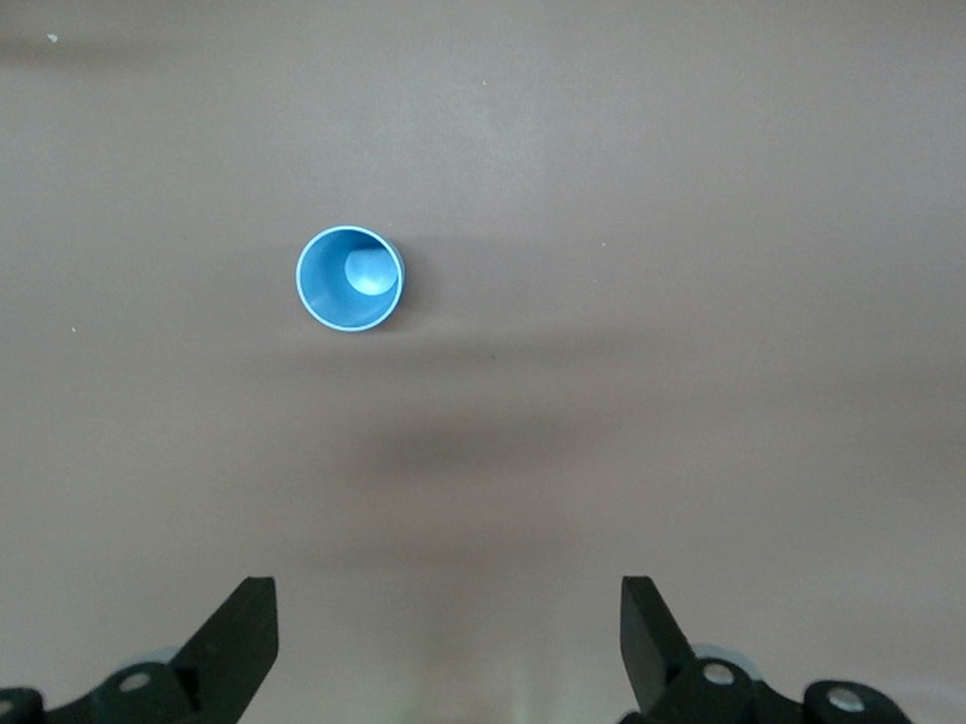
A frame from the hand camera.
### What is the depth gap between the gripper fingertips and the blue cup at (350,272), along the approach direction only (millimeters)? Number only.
387

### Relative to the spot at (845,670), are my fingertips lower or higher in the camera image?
higher

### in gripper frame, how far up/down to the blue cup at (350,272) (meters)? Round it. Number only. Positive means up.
0.12

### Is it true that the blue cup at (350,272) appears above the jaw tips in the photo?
yes

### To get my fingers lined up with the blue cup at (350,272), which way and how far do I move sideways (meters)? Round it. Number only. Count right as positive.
-0.12

